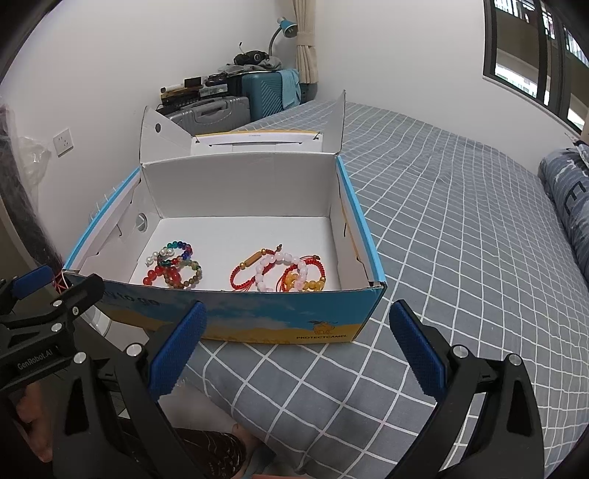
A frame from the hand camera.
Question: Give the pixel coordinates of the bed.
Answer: 460,221

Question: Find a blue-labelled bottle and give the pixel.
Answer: not in this picture

